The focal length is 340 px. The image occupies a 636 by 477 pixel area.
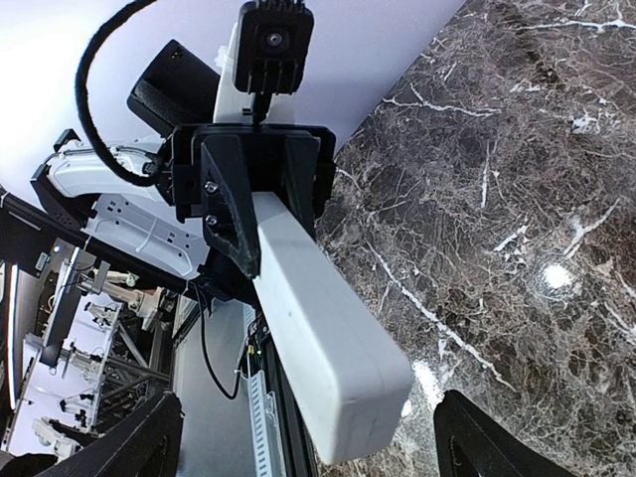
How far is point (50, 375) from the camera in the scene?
2572mm

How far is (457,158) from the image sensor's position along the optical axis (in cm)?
38.1

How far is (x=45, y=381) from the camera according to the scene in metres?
2.56

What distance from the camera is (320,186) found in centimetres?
21.8

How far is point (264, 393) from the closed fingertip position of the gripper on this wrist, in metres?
0.44

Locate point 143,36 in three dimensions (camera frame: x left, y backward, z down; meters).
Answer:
(0.301, -0.495, -0.370)

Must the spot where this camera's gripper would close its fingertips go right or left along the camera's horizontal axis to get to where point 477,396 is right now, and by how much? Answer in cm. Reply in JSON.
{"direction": "right", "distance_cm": 14.1}

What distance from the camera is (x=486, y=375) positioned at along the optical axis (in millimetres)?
244

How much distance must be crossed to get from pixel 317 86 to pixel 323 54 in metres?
0.07

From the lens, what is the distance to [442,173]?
1.289ft

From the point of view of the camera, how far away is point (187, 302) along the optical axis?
1.06 meters

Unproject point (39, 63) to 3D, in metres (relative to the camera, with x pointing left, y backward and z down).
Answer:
(0.533, -0.463, -0.348)

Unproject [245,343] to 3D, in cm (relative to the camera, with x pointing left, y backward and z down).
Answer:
(11.7, -61.0, 19.4)

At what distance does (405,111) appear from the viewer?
0.52 meters

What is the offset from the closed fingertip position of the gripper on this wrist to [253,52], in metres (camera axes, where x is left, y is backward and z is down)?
(0.027, -0.054, -0.143)

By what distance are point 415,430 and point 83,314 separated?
411.6 centimetres

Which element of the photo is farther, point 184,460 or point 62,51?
point 184,460

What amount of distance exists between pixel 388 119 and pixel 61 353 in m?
3.63

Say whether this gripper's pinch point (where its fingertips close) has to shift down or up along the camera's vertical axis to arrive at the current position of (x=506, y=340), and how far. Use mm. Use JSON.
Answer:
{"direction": "down", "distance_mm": 32}

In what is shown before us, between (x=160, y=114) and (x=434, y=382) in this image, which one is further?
(x=434, y=382)

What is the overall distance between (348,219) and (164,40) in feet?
1.52

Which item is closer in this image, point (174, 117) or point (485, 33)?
point (174, 117)

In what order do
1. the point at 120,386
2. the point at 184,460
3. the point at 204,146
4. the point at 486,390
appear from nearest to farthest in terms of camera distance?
the point at 204,146 → the point at 486,390 → the point at 184,460 → the point at 120,386

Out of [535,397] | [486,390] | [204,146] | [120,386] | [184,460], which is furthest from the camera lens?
[120,386]

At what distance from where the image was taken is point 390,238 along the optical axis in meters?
0.42

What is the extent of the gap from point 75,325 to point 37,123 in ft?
11.73

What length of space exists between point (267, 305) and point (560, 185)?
28.7 centimetres
